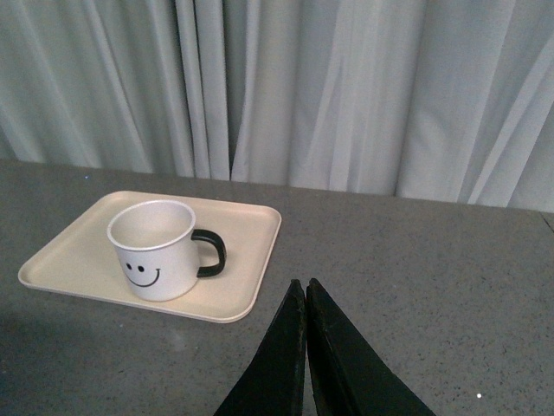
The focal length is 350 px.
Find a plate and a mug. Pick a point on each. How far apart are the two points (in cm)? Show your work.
Plate: at (61, 261), depth ≈ 46.2 cm
Mug: at (154, 250), depth ≈ 34.2 cm
Gap across the image ≈ 17.3 cm
Depth gap = 46.2 - 34.2 = 12.0 cm
Total distance = sqrt(gap across the image^2 + depth gap^2) = sqrt(17.3^2 + 12.0^2) = 21.1 cm
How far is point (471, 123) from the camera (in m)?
0.471
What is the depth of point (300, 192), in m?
0.618
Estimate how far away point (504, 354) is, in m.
0.338
